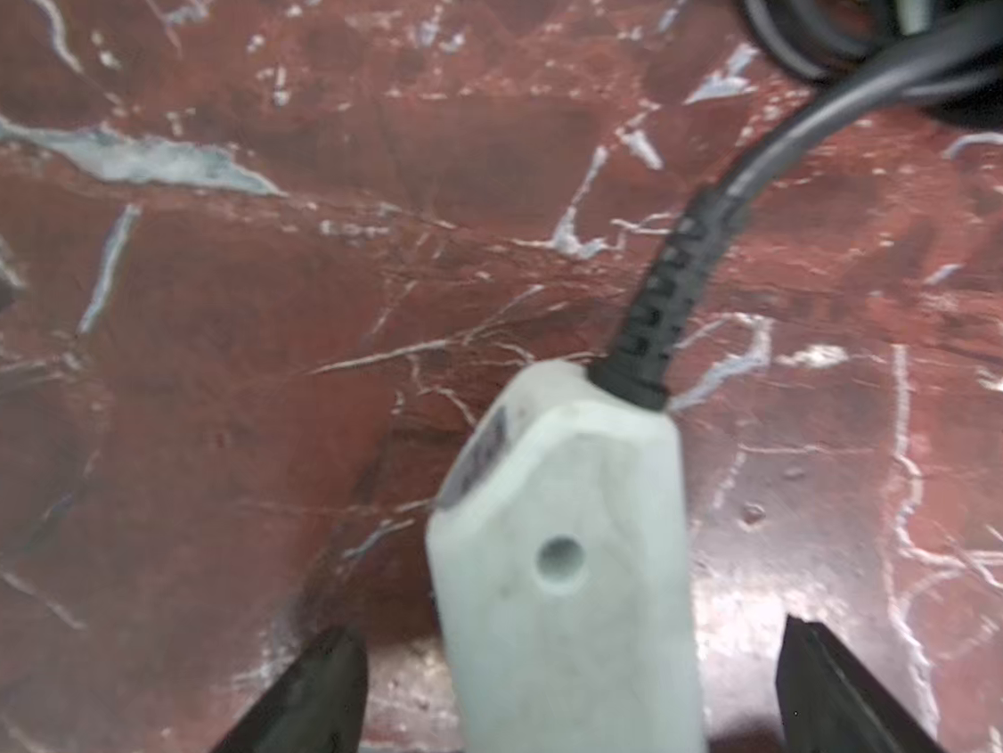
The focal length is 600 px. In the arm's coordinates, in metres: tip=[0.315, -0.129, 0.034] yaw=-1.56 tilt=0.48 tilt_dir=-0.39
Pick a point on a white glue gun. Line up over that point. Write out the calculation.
White glue gun: pixel (579, 701)
Spot straight below the gripper: (572, 647)
Offset right in the picture ≈ -0.003 m
Offset up in the picture ≈ 0.005 m (measured in the arm's xy plane; from this camera angle, the point appears below the landing spot)
Picture right, in the arm's axes = (cos(yaw), sin(yaw)) = (cos(-1.56), sin(-1.56)) = (0.011, -1.000)
Picture up, in the arm's axes = (-sin(yaw), cos(yaw)) = (1.000, 0.011)
Move = offset right · picture right + offset up · picture up = -0.003 · (0.011, -1.000) + 0.005 · (1.000, 0.011) = (0.005, 0.003) m
Goal = tip + move = (0.315, -0.129) + (0.005, 0.003) = (0.320, -0.126) m
Distance to move = √(0.005² + 0.003²) = 0.006 m
Lined up before moving (within 0.02 m)? 0.006 < 0.02, so yes
